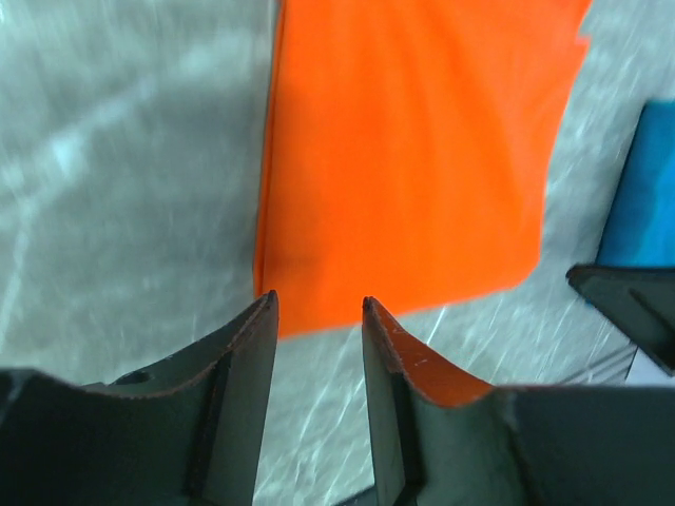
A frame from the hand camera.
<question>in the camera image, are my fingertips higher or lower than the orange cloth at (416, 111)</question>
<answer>lower</answer>
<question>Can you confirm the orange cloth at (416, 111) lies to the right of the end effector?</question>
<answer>yes</answer>
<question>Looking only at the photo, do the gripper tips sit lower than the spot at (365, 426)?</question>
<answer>no</answer>
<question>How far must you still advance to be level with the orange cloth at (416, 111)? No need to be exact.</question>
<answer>11 cm</answer>
